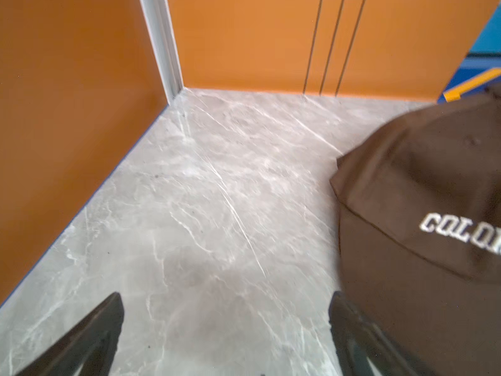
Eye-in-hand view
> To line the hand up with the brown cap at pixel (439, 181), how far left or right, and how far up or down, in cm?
18.4 cm right / 0.6 cm up
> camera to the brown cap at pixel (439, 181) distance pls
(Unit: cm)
18.4 cm
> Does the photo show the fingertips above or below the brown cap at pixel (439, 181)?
below
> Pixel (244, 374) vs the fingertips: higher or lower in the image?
lower
